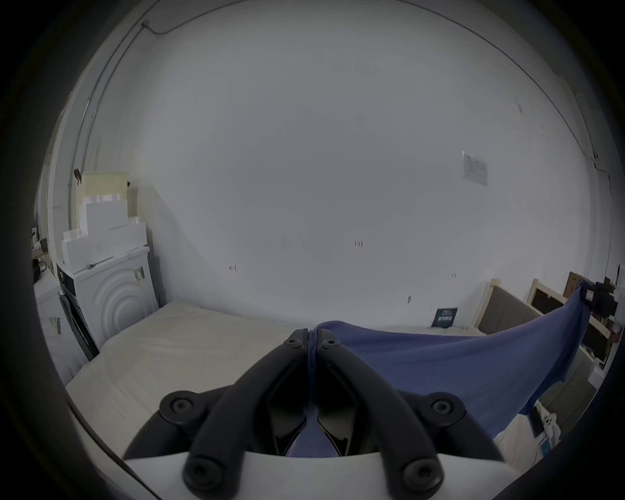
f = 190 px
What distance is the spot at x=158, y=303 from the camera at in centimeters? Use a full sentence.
From the viewpoint of this photo, the spot at x=158, y=303 is 95.8 centimeters away.

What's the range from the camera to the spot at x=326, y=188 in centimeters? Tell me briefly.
The spot at x=326, y=188 sits 81.3 centimeters from the camera.

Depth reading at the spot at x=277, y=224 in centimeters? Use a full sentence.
The distance from the camera to the spot at x=277, y=224 comes out to 86.9 centimeters.

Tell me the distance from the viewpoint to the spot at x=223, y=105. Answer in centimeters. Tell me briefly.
The spot at x=223, y=105 is at a depth of 73.5 centimeters.

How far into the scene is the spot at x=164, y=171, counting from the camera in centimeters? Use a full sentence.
The estimated depth of the spot at x=164, y=171 from the camera is 84.8 centimeters.

